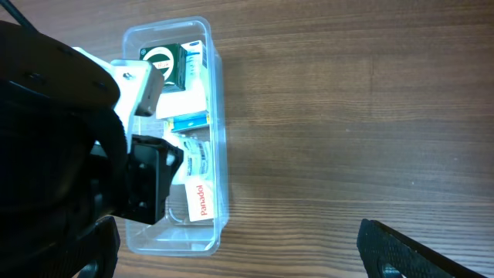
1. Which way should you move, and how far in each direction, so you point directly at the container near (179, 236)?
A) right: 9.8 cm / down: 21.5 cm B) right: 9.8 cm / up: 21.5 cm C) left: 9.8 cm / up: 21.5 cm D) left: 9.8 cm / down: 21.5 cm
D
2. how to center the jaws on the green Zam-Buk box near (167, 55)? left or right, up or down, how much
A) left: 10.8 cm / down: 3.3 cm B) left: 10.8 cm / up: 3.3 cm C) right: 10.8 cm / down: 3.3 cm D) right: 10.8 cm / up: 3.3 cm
B
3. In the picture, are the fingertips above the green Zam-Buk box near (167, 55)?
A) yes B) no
B
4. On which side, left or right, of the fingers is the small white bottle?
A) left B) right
A
